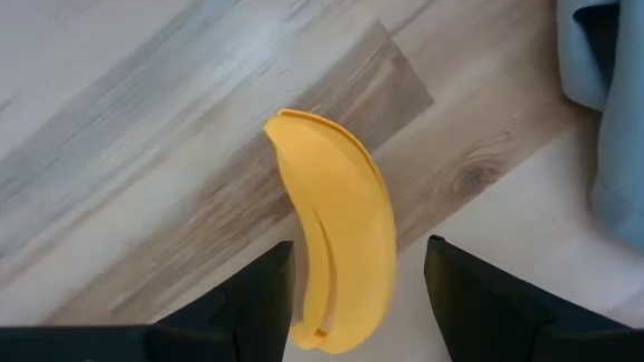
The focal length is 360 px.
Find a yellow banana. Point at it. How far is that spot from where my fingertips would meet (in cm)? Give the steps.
Where the fingertips would meet: pixel (357, 255), depth: about 11.0 cm
Yellow banana: pixel (338, 244), depth: about 12.4 cm
Forward = object depth - fingertip depth = 12.4 - 11.0 = 1.4 cm
Right of the fingertips: about -0.5 cm
Down from the fingertips: about -0.1 cm
Total distance = sqrt(forward^2 + right^2 + down^2) = sqrt(1.4^2 + (-0.5)^2 + (-0.1)^2) = 1.5 cm
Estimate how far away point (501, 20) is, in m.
0.142
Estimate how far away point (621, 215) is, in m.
0.145
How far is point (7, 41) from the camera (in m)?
0.132
